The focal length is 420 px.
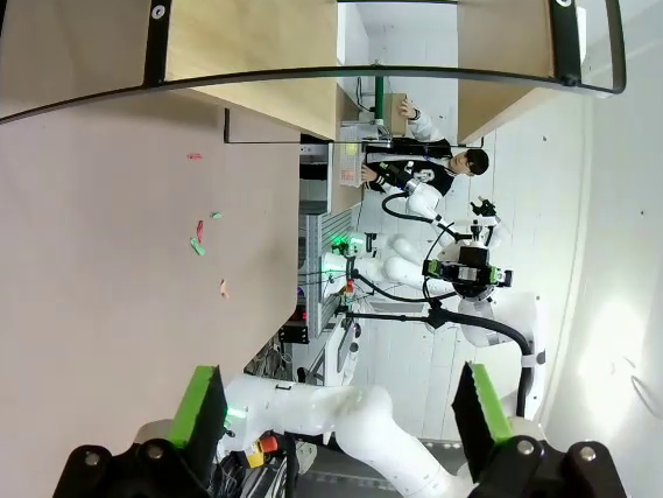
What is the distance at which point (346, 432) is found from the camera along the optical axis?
79.8 cm

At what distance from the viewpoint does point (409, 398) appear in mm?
4121

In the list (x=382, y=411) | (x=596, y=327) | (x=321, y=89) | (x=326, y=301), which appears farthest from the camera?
(x=596, y=327)

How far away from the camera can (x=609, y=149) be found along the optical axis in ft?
8.964

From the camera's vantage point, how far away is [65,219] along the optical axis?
0.986ft

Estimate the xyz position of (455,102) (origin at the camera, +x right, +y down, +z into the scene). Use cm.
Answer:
(106.4, -125.5, 337.2)

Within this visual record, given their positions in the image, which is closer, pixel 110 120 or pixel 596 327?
pixel 110 120

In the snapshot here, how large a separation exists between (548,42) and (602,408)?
333.2 centimetres

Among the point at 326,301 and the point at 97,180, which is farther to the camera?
the point at 326,301

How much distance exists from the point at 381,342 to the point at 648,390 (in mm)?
2551

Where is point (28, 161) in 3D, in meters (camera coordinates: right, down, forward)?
(-0.225, -0.066, 0.253)

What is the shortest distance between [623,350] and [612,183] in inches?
48.97

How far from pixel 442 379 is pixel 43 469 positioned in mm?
4111

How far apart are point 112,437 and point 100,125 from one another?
0.306 metres

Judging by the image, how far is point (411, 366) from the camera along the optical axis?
402.7 cm

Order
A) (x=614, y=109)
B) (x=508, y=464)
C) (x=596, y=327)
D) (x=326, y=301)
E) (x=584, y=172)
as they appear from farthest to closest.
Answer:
1. (x=584, y=172)
2. (x=596, y=327)
3. (x=614, y=109)
4. (x=326, y=301)
5. (x=508, y=464)

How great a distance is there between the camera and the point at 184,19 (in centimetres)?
18.1

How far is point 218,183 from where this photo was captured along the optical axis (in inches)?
22.84

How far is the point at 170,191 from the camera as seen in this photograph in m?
0.461

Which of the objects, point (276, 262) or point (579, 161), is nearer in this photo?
point (276, 262)

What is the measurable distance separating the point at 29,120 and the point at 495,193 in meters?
3.630

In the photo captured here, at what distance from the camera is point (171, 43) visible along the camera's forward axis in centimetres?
17.4

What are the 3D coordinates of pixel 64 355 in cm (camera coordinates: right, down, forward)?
(-22.6, 9.0, 30.2)
